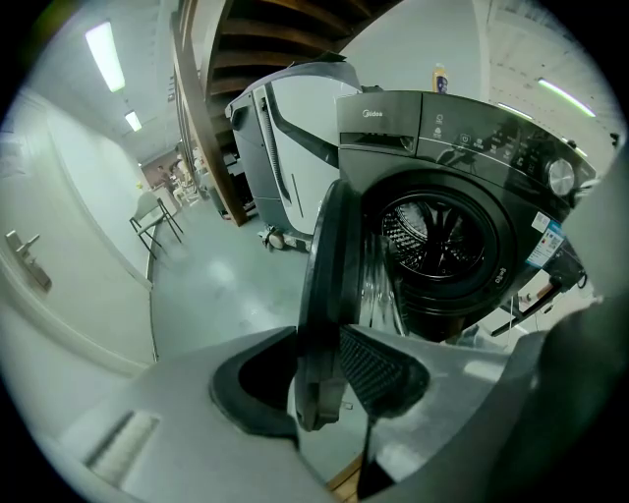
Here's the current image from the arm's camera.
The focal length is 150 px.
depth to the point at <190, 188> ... 89.0 inches
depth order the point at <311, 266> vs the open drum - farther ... The open drum
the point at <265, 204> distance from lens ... 33.6 inches
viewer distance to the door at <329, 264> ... 4.1 inches
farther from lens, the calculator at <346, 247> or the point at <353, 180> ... No calculator visible
